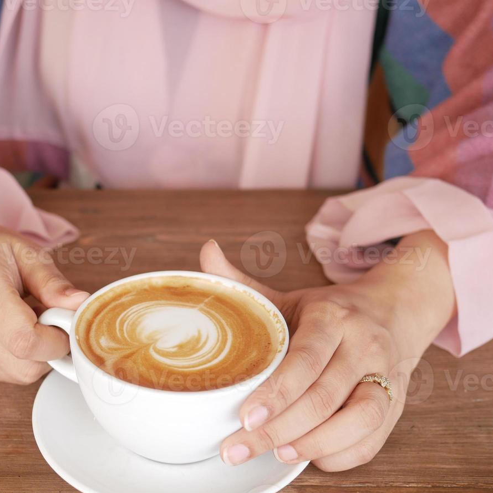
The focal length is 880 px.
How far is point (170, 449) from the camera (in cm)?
45.0
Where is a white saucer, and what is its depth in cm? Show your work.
Location: (137, 472)
Edge pixels: (32, 430), (277, 491)
Apparent size = √((277 - 32)² + (491 - 430)²) = 252 px
Actual size ≈ 13.2 cm
Depth = focal length · actual size / apparent size = 880 · 13.2 / 252 = 46.1 cm
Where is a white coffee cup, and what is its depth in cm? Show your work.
Location: (160, 408)
Edge pixels: (50, 364), (239, 408)
Apparent size = √((239 - 50)² + (408 - 364)²) = 194 px
Actual size ≈ 9.7 cm
Depth = focal length · actual size / apparent size = 880 · 9.7 / 194 = 44.0 cm
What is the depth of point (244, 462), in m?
0.459
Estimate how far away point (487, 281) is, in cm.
60.4
